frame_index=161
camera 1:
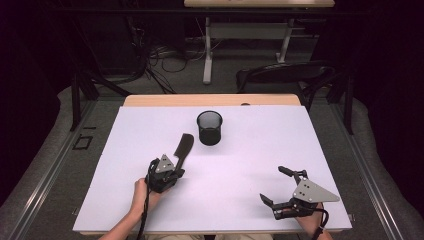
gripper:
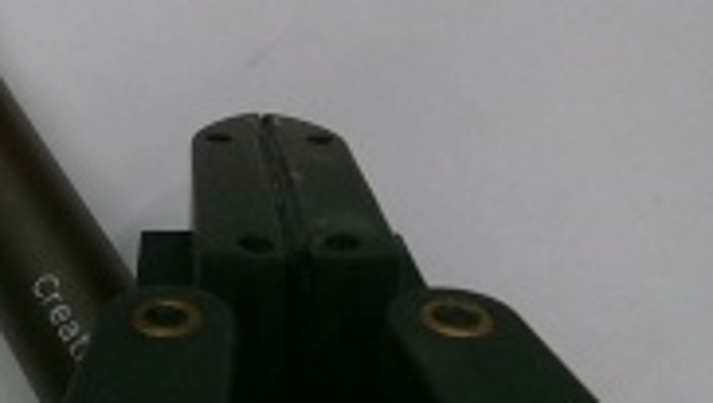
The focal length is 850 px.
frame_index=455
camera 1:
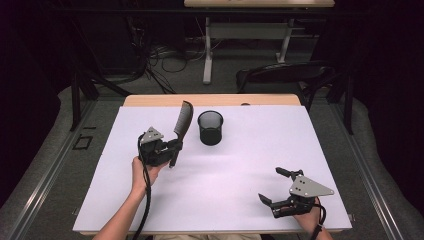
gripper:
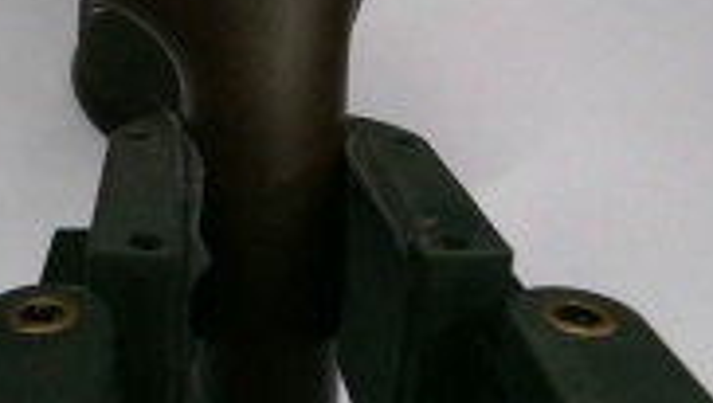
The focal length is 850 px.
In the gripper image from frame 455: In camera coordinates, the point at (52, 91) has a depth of 25.0 cm.
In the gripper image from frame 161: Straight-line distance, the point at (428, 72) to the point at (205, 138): 5.7 cm.
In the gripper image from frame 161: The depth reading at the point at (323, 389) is 8.2 cm.
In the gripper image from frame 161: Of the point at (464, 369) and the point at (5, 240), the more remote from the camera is the point at (5, 240).
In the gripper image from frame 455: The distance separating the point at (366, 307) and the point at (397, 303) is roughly 1.0 cm.
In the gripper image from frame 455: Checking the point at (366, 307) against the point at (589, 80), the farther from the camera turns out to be the point at (589, 80).
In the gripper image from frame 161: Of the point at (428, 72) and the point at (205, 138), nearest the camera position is the point at (205, 138).
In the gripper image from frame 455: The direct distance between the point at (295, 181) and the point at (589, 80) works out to 25.4 cm.
